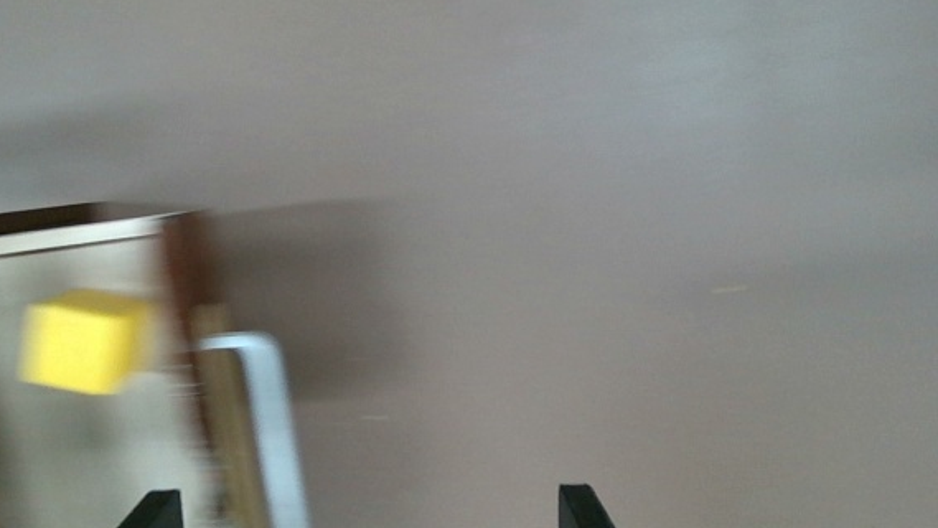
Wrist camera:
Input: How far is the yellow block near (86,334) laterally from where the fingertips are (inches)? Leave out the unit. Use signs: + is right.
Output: -7
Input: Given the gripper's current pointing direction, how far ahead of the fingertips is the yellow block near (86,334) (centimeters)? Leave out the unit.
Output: 22
